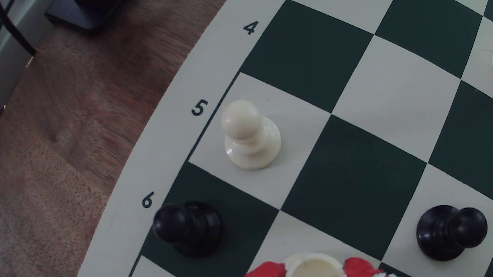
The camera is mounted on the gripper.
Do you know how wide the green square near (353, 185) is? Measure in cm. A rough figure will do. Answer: Close to 4 centimeters.
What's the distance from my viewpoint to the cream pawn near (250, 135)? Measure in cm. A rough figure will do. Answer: The camera is 12 centimeters from the cream pawn near (250, 135).
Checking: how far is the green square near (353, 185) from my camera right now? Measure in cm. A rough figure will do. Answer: Approximately 14 centimeters.
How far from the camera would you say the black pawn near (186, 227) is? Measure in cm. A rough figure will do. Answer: That's 11 centimeters.
